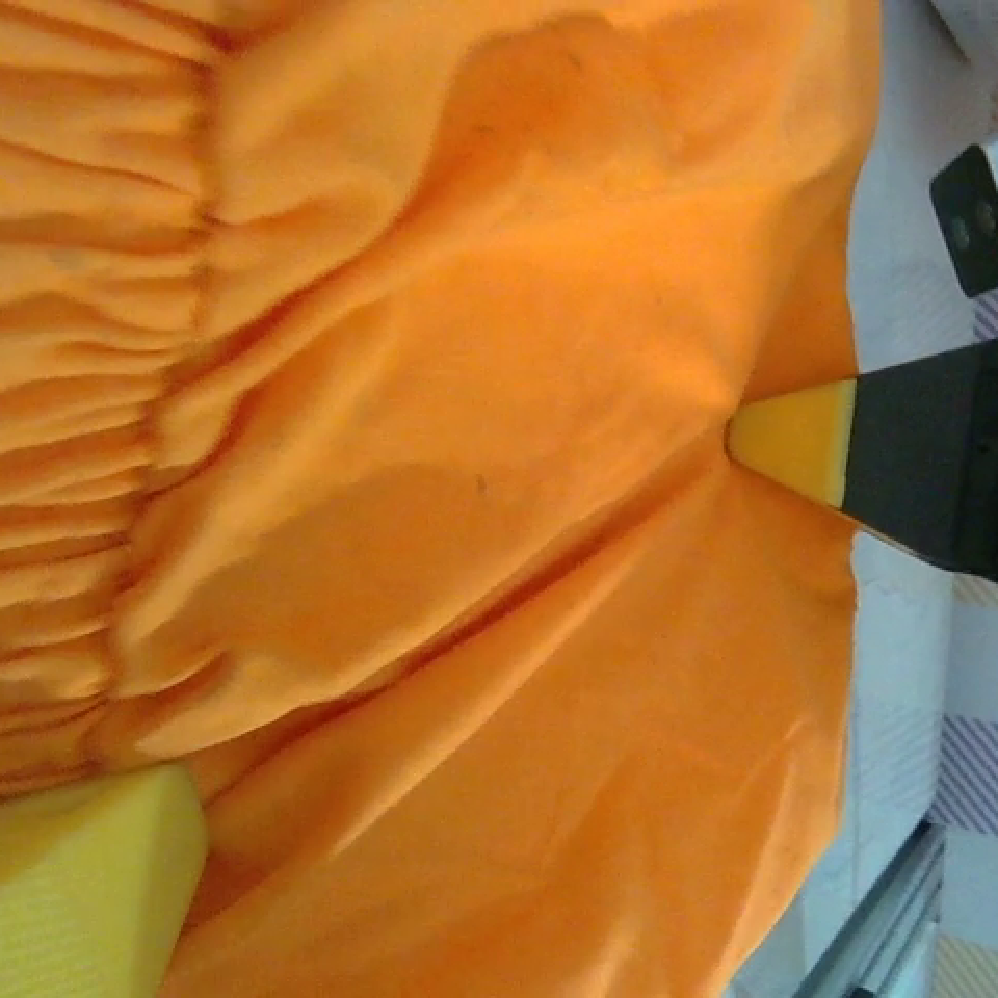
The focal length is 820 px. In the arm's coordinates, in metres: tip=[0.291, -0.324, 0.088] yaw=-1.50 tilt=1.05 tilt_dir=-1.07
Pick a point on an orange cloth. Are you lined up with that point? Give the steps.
Orange cloth: pixel (356, 560)
Going straight down, the gripper lands at: (357, 740)
Gap right in the picture ≈ 0.003 m
Gap up in the picture ≈ 0.026 m
Picture right, in the arm's axes = (cos(yaw), sin(yaw)) = (cos(-1.50), sin(-1.50)) = (0.071, -0.997)
Picture up, in the arm's axes = (-sin(yaw), cos(yaw)) = (0.997, 0.071)
Move = gap right * picture right + gap up * picture up = 0.003 * (0.071, -0.997) + 0.026 * (0.997, 0.071) = (0.026, -0.001) m
Goal = tip + move = (0.291, -0.324) + (0.026, -0.001) = (0.317, -0.325) m
Length of the move = sqrt(0.026^2 + (-0.001)^2) = 0.026 m
Lined up (within 0.02 m)? 0.026 >= 0.02, so no
